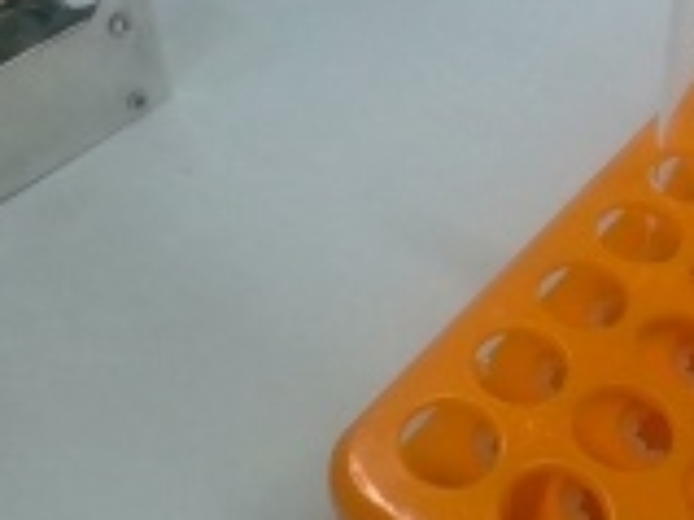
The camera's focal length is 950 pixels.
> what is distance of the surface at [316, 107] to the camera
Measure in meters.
Close to 0.326 m.
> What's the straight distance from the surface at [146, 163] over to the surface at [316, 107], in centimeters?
Straight line: 6.1 cm.
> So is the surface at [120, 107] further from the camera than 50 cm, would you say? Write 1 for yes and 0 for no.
0
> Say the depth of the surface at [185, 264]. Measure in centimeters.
28.0 cm or so.
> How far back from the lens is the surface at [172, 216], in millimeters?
296 mm.
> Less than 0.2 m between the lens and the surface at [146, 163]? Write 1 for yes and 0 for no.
0
